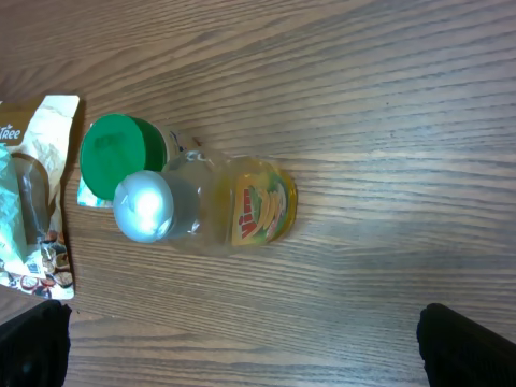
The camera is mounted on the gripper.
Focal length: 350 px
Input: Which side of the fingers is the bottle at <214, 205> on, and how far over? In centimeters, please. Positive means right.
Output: -1.9
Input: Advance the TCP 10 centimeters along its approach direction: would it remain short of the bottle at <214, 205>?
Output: No.
